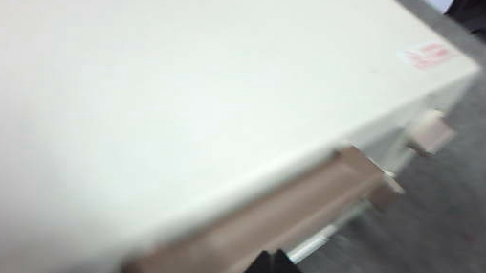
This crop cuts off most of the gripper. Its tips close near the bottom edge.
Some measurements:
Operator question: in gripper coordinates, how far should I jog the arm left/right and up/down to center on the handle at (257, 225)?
Left by 0.008 metres / down by 0.020 metres
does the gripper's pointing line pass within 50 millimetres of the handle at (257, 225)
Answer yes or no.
Yes
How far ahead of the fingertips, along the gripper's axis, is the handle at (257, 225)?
0.056 metres
